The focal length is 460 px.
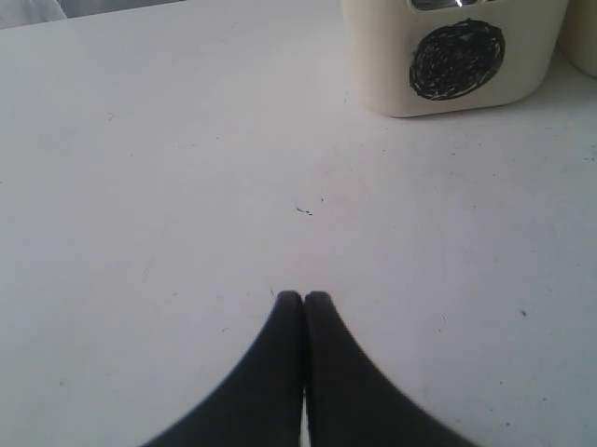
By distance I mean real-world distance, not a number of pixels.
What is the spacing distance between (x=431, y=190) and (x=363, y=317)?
11.0 cm

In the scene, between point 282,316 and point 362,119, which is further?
point 362,119

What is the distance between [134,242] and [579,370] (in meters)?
0.273

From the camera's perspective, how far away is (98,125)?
1.462ft

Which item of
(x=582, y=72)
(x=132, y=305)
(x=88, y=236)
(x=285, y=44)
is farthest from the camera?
(x=285, y=44)

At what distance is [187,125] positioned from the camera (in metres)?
0.423

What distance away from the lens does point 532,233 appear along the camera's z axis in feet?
0.913

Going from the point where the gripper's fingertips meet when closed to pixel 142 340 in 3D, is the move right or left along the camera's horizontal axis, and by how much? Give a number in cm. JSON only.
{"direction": "left", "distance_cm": 9.0}

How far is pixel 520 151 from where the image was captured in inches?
13.03

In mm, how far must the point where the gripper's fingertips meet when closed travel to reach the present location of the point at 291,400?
48

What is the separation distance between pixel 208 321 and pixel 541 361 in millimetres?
174

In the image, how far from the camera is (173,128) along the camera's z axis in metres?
0.422

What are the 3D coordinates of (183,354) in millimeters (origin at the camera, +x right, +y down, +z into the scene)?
(-62, 83, 254)

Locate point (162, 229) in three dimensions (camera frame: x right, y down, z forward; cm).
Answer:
(-9.6, 1.9, 32.8)

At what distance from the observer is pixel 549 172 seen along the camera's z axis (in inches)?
12.28

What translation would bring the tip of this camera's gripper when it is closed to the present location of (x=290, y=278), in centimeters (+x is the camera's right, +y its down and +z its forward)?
(-0.5, 1.5, 16.0)

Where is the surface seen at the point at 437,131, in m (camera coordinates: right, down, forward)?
(0.111, -0.056, 0.361)

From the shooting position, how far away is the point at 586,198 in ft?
0.955

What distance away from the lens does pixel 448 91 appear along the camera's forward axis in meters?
0.348

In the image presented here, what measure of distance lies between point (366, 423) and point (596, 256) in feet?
0.828

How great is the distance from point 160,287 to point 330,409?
0.241 metres

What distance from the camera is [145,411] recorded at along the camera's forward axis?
0.768ft

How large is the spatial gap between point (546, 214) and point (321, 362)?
0.832 ft

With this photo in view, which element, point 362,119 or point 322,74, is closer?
point 362,119

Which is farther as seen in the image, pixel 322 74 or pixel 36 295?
pixel 322 74

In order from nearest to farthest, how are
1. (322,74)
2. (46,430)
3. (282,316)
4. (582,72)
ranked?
(282,316) → (46,430) → (582,72) → (322,74)

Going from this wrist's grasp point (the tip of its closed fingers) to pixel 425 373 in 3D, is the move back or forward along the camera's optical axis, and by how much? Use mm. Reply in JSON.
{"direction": "forward", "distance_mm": 107}
